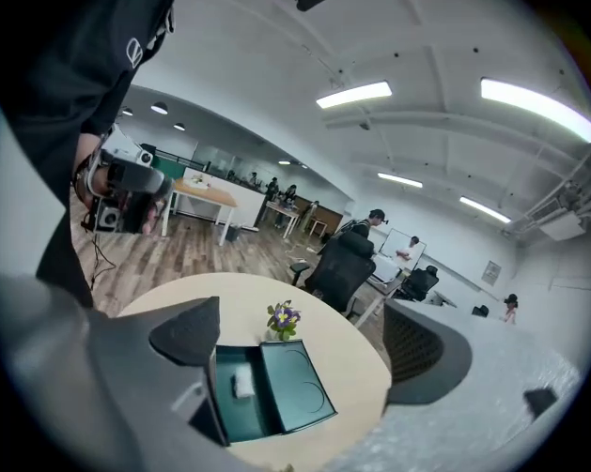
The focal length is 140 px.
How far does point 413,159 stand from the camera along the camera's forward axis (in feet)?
8.931

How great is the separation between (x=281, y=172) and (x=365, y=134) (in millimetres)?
4090

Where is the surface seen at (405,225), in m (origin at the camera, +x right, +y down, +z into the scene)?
(3.504, -0.308, 3.830)

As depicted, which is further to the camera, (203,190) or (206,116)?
(206,116)

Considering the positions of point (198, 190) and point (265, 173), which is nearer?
point (198, 190)

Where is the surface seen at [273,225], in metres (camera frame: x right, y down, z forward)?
(-0.810, -0.386, 5.239)

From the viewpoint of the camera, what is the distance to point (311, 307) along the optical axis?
2.294 ft

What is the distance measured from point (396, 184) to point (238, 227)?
16.954ft

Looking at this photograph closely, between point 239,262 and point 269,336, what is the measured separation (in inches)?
73.38

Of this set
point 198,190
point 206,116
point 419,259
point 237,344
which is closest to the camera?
point 237,344

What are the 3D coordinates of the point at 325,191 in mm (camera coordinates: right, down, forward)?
(1353, -1987, 6104)

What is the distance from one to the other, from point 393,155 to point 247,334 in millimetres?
4690

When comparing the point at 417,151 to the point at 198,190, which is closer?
the point at 198,190

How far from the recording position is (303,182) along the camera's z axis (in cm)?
629.2

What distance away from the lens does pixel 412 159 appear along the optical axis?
2.776 meters

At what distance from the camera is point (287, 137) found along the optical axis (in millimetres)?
2977

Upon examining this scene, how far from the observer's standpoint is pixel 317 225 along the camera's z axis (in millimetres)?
6433

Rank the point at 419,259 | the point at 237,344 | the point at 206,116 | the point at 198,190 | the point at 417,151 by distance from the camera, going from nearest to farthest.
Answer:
the point at 237,344
the point at 198,190
the point at 417,151
the point at 419,259
the point at 206,116

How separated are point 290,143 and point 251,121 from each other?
1087mm

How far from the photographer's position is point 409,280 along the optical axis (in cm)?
307.8

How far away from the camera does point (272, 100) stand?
2.348 metres

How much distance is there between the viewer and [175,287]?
429 millimetres

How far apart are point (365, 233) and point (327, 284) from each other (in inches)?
39.88
